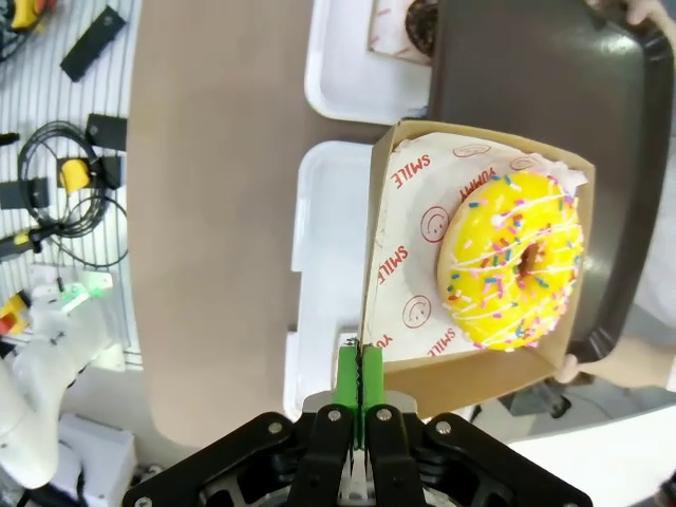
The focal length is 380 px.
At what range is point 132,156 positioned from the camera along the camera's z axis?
1.566 feet

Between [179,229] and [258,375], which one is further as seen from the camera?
[258,375]

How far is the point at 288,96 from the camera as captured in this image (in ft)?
1.537

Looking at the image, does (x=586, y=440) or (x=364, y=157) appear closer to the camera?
(x=364, y=157)

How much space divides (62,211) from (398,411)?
2.569ft

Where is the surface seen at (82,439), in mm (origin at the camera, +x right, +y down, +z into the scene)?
(-1401, 970, 1598)

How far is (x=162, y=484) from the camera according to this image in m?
0.072

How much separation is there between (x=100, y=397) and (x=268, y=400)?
5.341ft

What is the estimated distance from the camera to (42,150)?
0.575m

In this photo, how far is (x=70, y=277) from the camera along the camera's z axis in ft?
2.154

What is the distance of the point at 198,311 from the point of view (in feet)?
1.846

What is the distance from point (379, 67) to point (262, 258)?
1.017 ft

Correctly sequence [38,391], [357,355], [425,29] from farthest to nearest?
[38,391] → [425,29] → [357,355]

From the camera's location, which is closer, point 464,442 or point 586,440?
point 464,442

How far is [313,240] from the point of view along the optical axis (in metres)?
0.530

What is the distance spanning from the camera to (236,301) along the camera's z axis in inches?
22.10

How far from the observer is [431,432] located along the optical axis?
0.094 metres

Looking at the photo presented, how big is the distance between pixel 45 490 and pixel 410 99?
7.129 ft

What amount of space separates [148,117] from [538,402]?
1.596 meters

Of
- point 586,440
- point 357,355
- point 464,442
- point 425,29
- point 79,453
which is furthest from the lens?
point 79,453

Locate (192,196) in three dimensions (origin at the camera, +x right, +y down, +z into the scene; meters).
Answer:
(-0.205, -0.092, 0.505)

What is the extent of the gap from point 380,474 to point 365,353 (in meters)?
0.060

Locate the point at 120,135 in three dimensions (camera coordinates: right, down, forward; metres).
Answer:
(-0.389, -0.226, 0.581)
